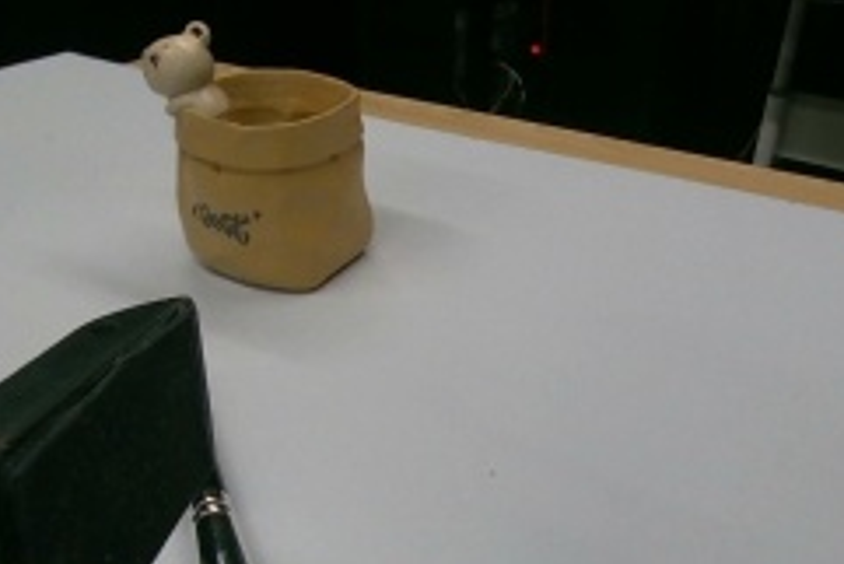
### Ignore everything else; how wide is the tan pouch-shaped holder?
7.6 centimetres.

